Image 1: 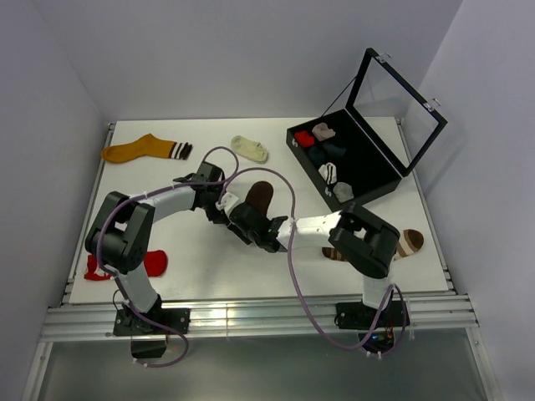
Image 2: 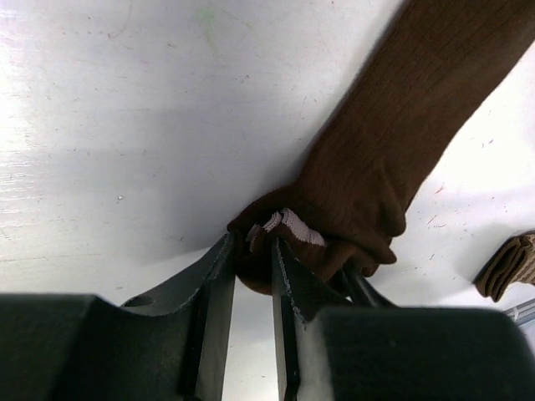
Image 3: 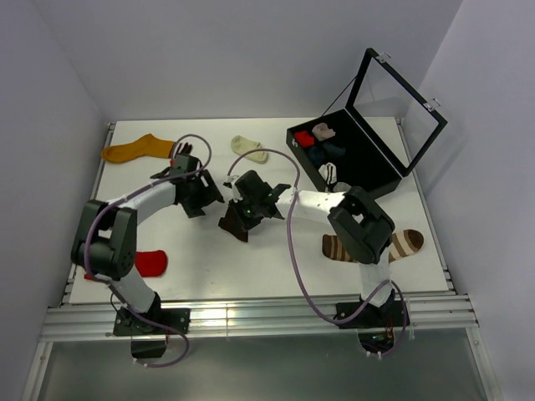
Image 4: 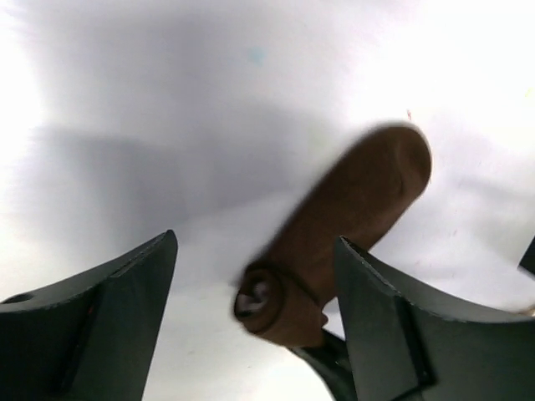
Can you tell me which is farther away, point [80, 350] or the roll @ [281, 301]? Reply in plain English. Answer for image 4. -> The roll @ [281, 301] is further.
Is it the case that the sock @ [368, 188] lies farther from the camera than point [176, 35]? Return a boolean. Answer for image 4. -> True
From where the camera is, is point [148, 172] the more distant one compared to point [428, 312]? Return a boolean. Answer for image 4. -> True
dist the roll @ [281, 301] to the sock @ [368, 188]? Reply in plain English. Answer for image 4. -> I get 8.8 cm.
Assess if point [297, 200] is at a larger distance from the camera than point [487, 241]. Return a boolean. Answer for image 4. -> False
